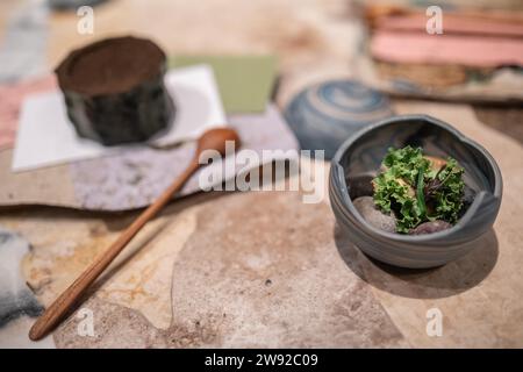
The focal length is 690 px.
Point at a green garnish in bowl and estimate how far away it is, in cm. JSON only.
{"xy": [418, 187], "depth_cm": 42.0}
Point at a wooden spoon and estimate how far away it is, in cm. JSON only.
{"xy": [127, 235], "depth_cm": 45.8}
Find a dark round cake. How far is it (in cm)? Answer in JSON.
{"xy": [116, 90], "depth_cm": 49.3}
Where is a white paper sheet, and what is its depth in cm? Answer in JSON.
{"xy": [67, 147], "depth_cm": 53.2}
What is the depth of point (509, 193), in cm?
47.6
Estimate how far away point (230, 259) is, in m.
0.462
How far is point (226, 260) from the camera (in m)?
0.461
